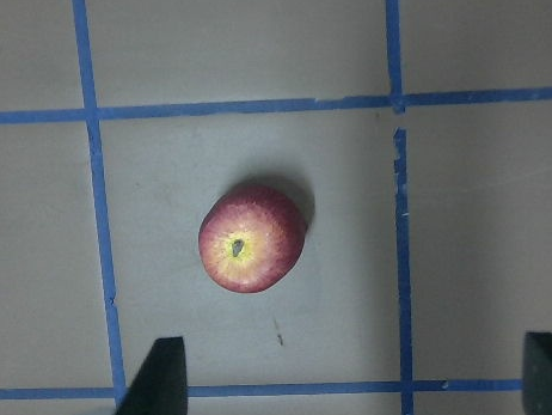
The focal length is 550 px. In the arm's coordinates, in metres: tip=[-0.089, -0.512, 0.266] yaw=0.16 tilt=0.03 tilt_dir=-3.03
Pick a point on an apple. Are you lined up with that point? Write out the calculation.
Apple: at (252, 230)
Going straight down, the gripper lands at: (337, 181)
Offset right in the picture ≈ -0.061 m
Offset up in the picture ≈ -0.024 m
Picture right, in the arm's axes = (cos(yaw), sin(yaw)) = (cos(0.16), sin(0.16)) = (0.987, 0.159)
Picture up, in the arm's axes = (-sin(yaw), cos(yaw)) = (-0.159, 0.987)
Move = offset right * picture right + offset up * picture up = -0.061 * (0.987, 0.159) + (-0.024) * (-0.159, 0.987) = (-0.056, -0.033) m
Target = tip + move = (-0.089, -0.512) + (-0.056, -0.033) = (-0.145, -0.545) m
Length of the move = sqrt((-0.056)^2 + (-0.033)^2) = 0.065 m
Lined up (within 0.02 m)? 0.065 >= 0.02, so no
